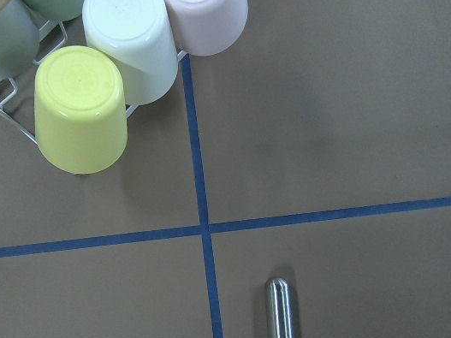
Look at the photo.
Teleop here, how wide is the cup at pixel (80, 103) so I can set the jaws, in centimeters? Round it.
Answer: approx. 6 cm
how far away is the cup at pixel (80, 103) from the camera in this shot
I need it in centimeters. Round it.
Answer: approx. 26 cm
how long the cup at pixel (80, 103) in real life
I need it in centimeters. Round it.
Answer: approx. 10 cm
